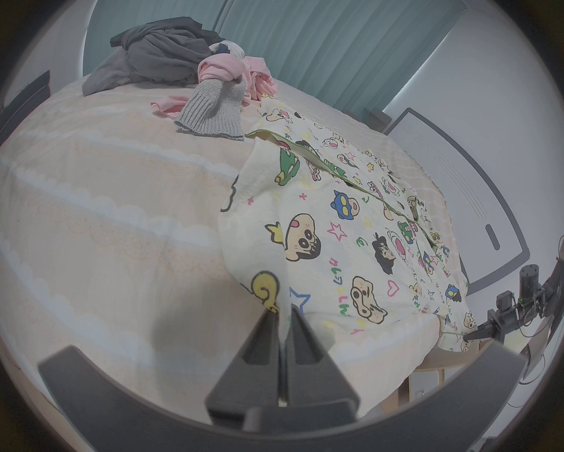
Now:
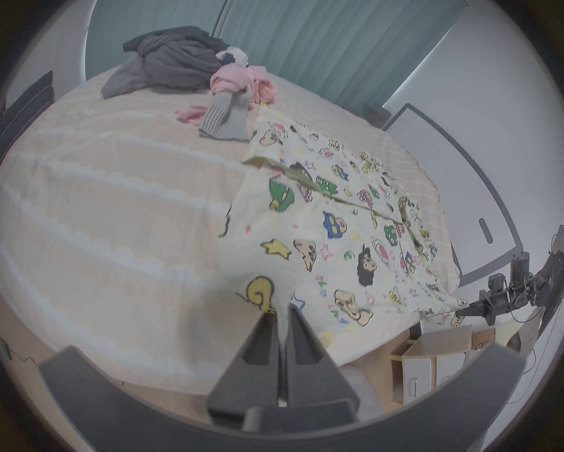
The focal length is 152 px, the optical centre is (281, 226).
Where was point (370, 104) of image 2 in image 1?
[370, 109]
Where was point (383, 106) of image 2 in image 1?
[384, 111]
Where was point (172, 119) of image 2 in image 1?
[147, 113]
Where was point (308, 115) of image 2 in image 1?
[310, 116]
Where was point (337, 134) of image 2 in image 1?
[342, 136]
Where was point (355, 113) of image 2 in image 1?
[355, 118]
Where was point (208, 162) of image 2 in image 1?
[182, 164]
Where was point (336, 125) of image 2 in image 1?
[339, 128]
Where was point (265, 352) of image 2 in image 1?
on the gripper
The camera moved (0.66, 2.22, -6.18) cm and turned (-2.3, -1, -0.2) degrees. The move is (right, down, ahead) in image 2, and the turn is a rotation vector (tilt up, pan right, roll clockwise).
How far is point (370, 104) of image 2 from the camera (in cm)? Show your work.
Same point in image 1: (370, 109)
Lens distortion: too large to triangulate
Estimated depth ≈ 126.2 cm
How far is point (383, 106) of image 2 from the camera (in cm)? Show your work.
Same point in image 1: (384, 111)
Lens distortion: too large to triangulate
Estimated depth ≈ 119.1 cm
